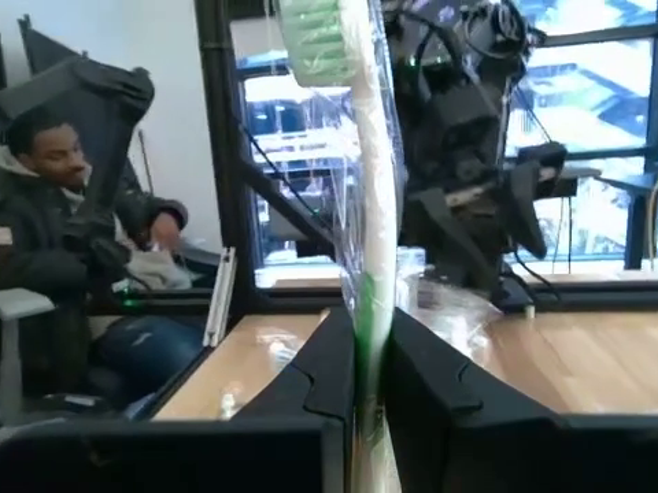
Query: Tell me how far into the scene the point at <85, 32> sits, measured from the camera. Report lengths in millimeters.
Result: 2597 mm from the camera.
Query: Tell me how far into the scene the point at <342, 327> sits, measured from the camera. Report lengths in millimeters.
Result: 91 mm from the camera.
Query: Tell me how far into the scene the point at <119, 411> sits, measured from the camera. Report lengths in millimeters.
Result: 1159 mm from the camera.
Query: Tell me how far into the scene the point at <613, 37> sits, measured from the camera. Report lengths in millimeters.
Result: 3166 mm from the camera.
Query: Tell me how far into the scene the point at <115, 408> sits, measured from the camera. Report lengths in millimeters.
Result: 1155 mm from the camera.
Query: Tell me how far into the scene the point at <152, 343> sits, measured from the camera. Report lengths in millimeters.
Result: 1112 mm from the camera.
